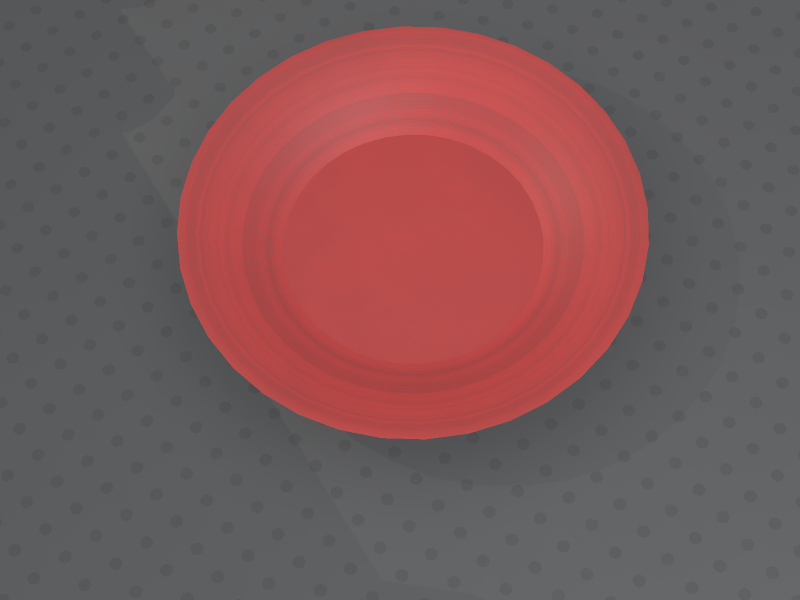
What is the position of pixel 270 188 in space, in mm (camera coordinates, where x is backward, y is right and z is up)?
(-718, -51, 44)

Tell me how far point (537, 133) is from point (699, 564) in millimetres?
183

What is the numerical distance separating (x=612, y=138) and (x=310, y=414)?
0.534ft

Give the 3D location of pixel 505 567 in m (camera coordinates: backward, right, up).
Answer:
(-0.655, 0.038, -0.096)

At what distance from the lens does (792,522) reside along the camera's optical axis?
66.1 cm

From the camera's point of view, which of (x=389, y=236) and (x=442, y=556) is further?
(x=389, y=236)

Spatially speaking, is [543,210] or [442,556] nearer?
[442,556]

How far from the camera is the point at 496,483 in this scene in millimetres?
670

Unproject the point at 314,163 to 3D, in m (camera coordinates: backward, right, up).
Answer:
(-0.726, -0.034, 0.054)

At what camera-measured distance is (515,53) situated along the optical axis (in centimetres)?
72.6

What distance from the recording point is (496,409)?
66.0cm

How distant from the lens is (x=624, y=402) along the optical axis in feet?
2.242

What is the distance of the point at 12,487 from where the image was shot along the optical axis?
67.3 cm

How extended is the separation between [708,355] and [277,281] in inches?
6.57

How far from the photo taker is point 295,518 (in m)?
0.665

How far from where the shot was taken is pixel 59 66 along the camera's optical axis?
2.480 ft

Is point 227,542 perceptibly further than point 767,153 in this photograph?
No

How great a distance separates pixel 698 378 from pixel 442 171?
0.429 feet

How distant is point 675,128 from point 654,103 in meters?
0.014

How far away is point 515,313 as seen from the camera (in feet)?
2.285

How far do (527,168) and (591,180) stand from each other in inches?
1.10
